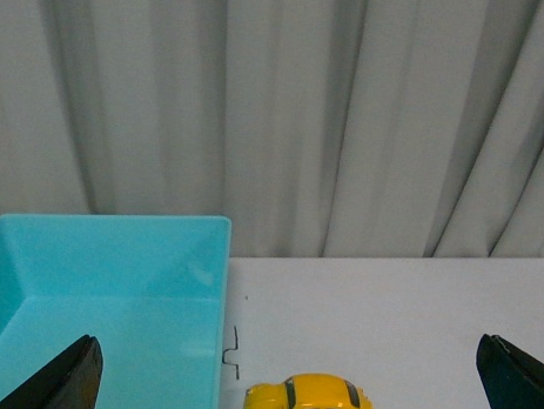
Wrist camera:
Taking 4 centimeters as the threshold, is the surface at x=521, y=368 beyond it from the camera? yes
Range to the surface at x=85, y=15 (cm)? 44.1 centimeters
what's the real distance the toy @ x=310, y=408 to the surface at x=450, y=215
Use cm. 33.8 centimeters
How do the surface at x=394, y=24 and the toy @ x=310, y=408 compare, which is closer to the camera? the toy @ x=310, y=408
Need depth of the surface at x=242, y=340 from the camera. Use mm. 463 millimeters
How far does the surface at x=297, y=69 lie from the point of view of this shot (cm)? 47.6 centimeters
